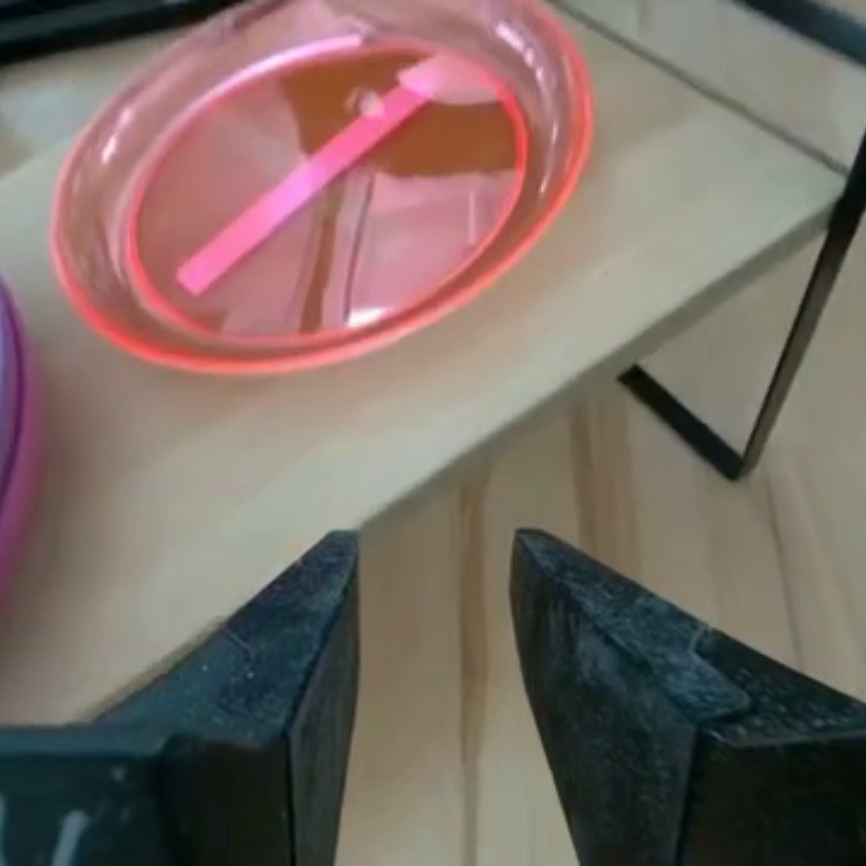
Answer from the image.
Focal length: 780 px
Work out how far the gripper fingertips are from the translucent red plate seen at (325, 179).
Roughly 155 mm

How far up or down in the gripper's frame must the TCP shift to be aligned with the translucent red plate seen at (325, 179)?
Up by 50 mm

